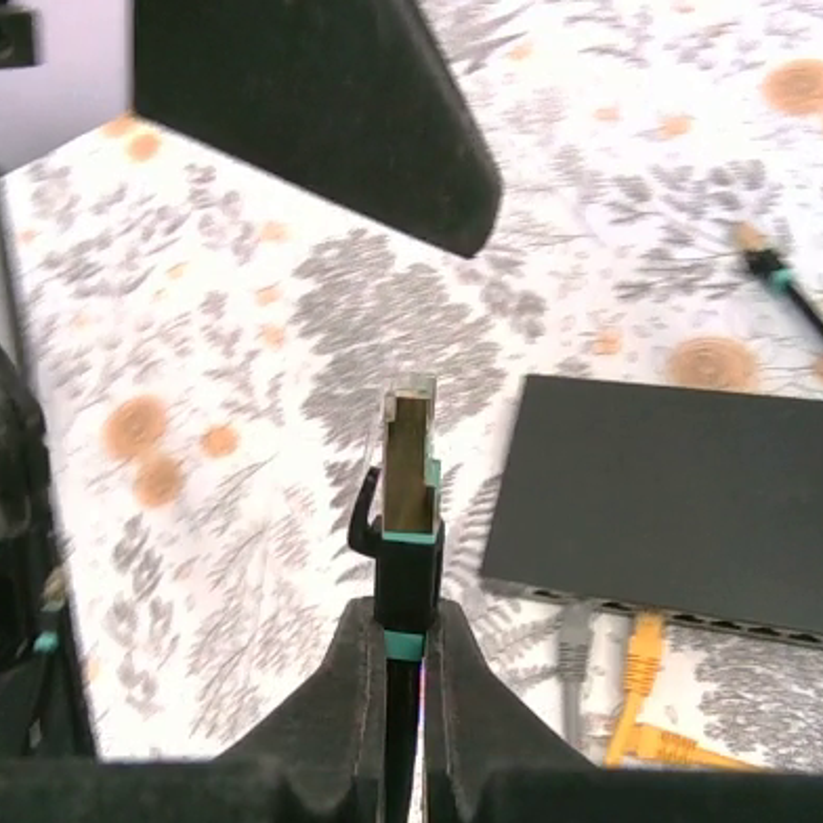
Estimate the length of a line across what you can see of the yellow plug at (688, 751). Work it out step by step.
Real size ≈ 4.5 cm
Endpoints: (629, 739), (747, 763)
Size in pixels = √((747 - 629)² + (763 - 739)²) = 120 px
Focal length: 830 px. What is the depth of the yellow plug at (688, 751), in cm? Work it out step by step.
Distance from the camera = focal length × real size / size in pixels = 830 × 4.5 / 120 = 31.1 cm
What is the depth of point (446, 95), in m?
0.124
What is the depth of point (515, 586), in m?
0.351
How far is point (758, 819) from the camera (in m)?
0.033
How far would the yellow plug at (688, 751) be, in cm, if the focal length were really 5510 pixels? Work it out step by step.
Distance from the camera = focal length × real size / size in pixels = 5510 × 4.5 / 120 = 206.6 cm
